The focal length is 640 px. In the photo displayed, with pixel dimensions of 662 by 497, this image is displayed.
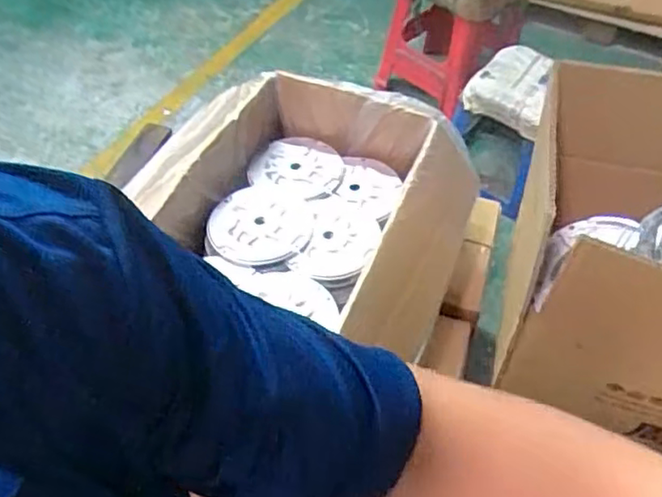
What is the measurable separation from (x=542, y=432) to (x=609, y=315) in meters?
0.26

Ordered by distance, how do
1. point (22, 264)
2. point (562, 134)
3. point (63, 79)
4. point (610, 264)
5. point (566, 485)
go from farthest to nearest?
point (63, 79)
point (562, 134)
point (610, 264)
point (566, 485)
point (22, 264)

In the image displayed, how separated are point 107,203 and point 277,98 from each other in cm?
73.7

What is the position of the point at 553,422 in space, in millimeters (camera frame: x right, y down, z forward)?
(120, 94, 347)

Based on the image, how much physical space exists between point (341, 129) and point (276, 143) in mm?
100

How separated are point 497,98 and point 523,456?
1.45 m

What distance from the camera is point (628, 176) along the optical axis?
29.71 inches

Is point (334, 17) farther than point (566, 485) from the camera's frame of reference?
Yes

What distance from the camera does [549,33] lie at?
2.39 meters

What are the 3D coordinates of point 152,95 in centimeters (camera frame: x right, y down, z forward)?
(-58.1, -49.7, 209.3)

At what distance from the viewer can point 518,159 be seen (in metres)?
1.89

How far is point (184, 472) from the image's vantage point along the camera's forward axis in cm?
28.9

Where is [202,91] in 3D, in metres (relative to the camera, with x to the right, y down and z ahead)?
(-0.414, -0.505, 2.073)

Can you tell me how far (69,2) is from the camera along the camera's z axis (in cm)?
233.0

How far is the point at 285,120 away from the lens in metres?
0.99

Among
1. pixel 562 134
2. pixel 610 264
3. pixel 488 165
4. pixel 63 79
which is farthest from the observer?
pixel 63 79

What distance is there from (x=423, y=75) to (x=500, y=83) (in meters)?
0.47

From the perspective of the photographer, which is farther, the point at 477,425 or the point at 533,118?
the point at 533,118

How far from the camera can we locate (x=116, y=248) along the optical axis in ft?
0.84

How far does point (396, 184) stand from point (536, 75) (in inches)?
35.04

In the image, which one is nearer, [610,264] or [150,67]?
[610,264]

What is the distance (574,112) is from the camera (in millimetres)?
725

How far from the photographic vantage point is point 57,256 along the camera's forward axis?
0.24 metres
